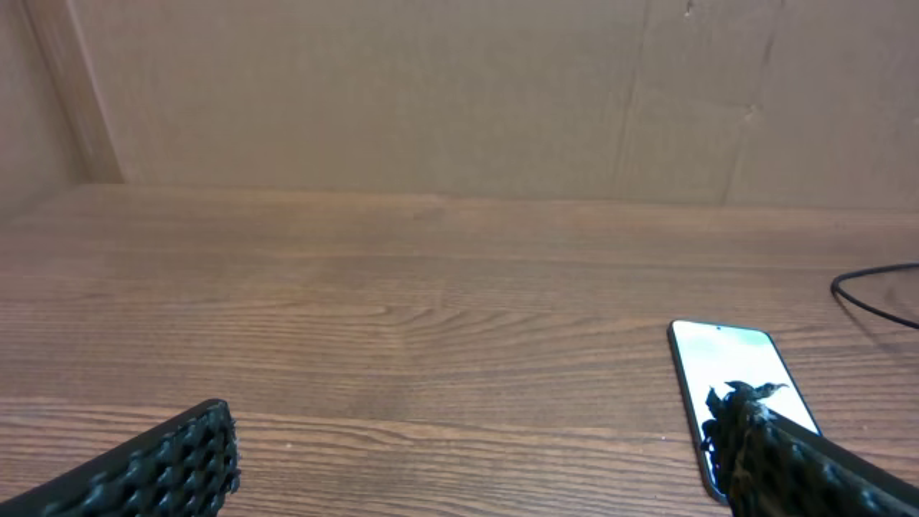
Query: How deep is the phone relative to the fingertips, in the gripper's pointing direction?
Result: 8.3 inches in the pointing direction.
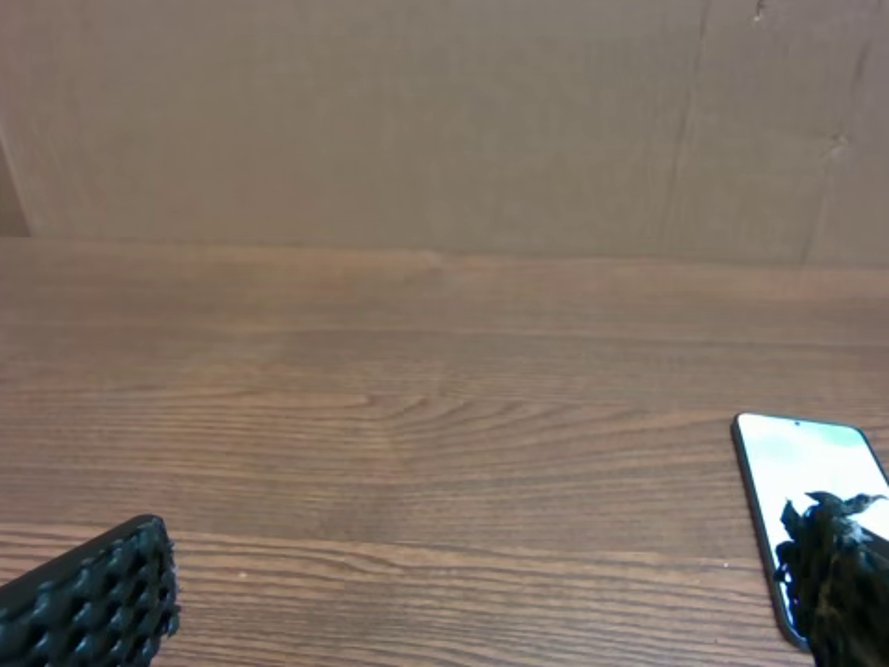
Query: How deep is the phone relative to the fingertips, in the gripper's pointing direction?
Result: 8.3 inches in the pointing direction.
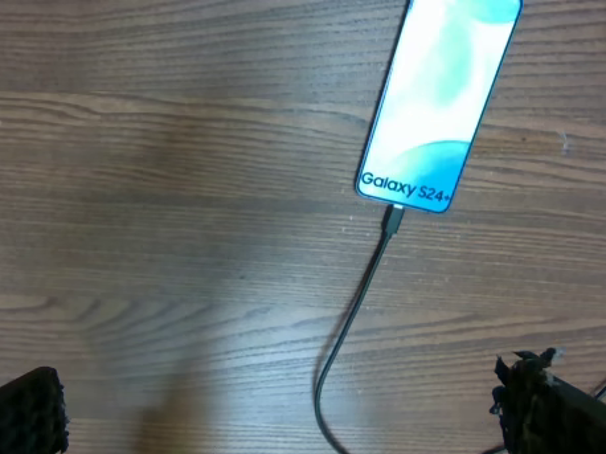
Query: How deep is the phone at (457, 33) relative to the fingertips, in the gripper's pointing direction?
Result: 10.1 inches in the pointing direction.
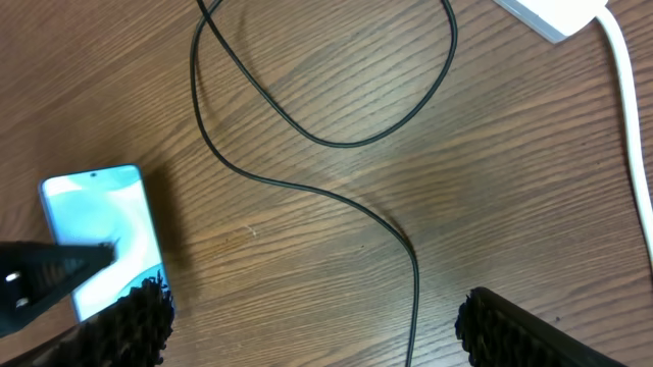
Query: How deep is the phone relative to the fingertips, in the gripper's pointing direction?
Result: 7.4 inches in the pointing direction.
